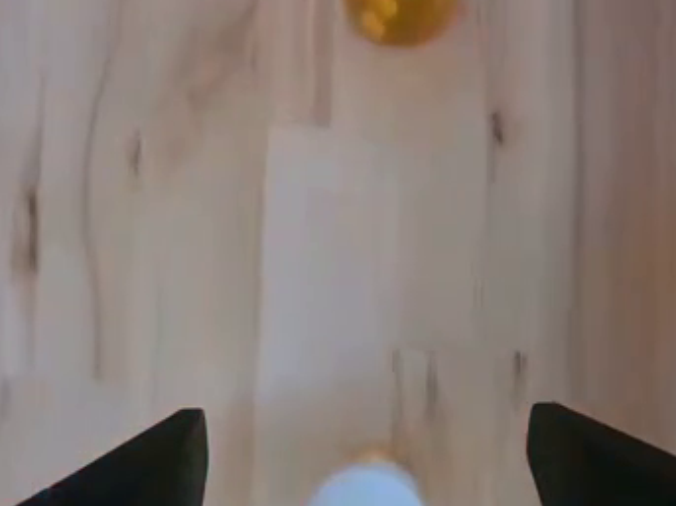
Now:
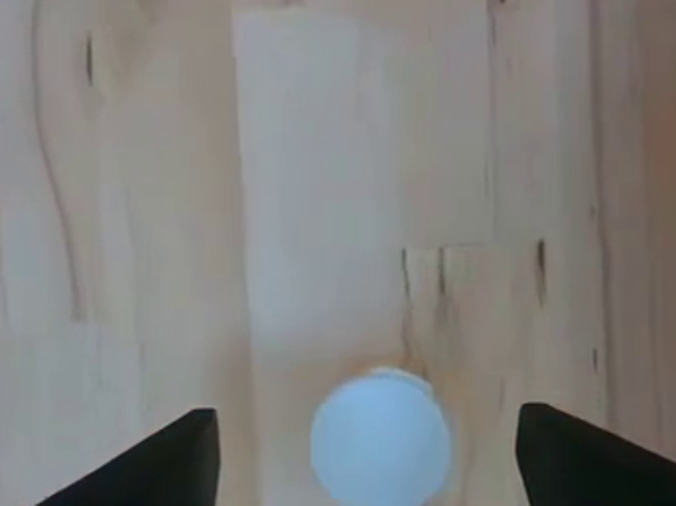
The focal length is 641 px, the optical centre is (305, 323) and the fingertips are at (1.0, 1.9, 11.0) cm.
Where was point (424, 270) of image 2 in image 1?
[415, 369]
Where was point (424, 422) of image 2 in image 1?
out of view
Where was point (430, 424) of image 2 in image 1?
out of view
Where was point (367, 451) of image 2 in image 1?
out of view
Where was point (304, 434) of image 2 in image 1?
out of view
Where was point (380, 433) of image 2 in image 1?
out of view
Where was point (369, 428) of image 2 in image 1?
out of view
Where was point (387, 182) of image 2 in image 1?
[388, 287]
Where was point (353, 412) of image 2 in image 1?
[347, 498]
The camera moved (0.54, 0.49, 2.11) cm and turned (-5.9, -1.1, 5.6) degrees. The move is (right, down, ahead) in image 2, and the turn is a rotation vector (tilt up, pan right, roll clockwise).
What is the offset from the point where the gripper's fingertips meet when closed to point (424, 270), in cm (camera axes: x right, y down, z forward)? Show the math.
In image 1: (415, 369)
Lens distortion: small
Corrected for the turn = (415, 369) rotated by (5.9, 1.1, -5.6) degrees = (428, 291)
Disparity in y = 291 - 270 = 21 px
Pixels from centre = 291 - 323 = -32 px
Depth = (focal length * move down - pixels from centre * move ahead) / disparity = (641 * 0.49 - (-32) * 2.11) / 21 = (314.09 - (-67.52)) / 21 = 381.61 / 21 = 18.2 cm
Right of the camera = (x - centre x) * depth / focal length = (424 - 305) * 18.2 / 641 = 3.4 cm
Down from the camera = (y - centre y) * depth / focal length = (270 - 323) * 18.2 / 641 = -1.5 cm
From the fingertips = (right, down, depth) - fingertips = (3.4, -1.5, 18.2) - (1.0, 1.9, 11.0) = (2.4, -3.4, 7.2) cm
Would closing now pinch that exact spot? no
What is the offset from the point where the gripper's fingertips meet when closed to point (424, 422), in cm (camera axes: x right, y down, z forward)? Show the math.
In image 1: out of view, so can't triangulate
Depth by eye ≈ 12.1 cm
Right of the camera = (x - centre x) * depth / focal length = (424 - 305) * 12.1 / 641 = 2.2 cm
Down from the camera = (y - centre y) * depth / focal length = (422 - 323) * 12.1 / 641 = 1.9 cm
From the fingertips = (right, down, depth) - fingertips = (2.2, 1.9, 12.1) - (1.0, 1.9, 11.0) = (1.2, 0.0, 1.1) cm
Would closing now pinch that exact spot? maybe
